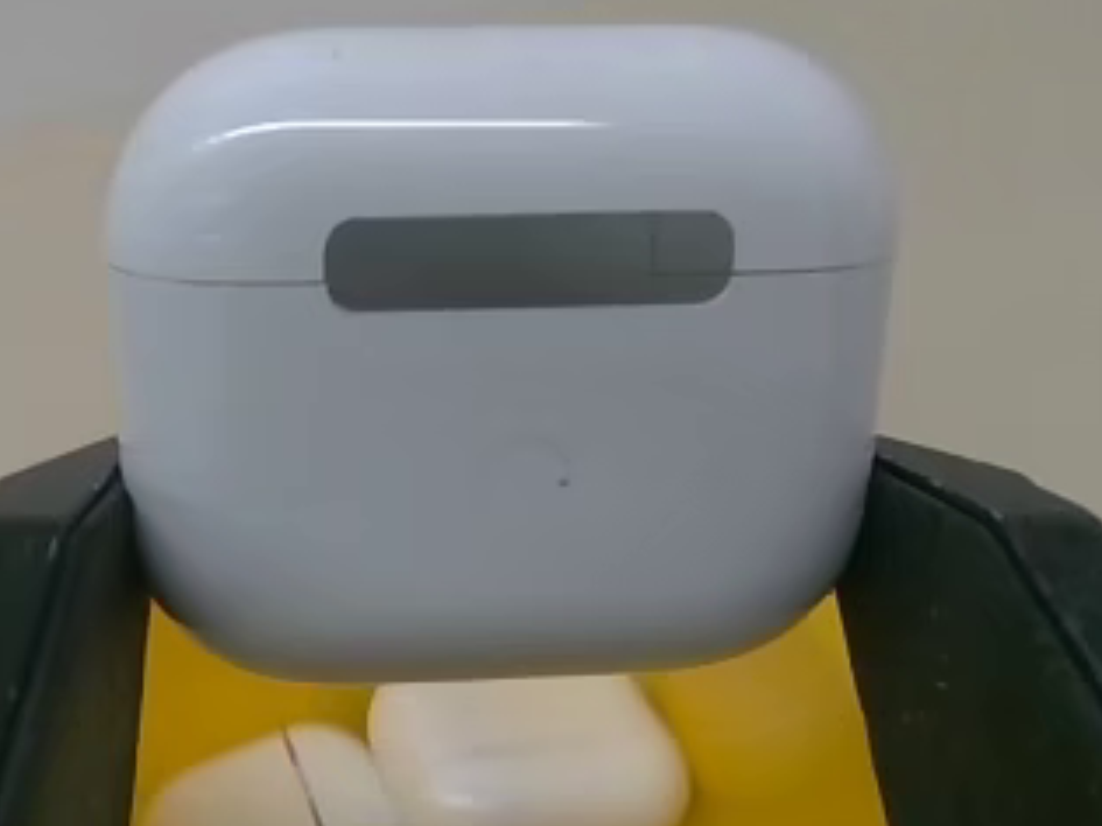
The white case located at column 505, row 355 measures 5 cm across.
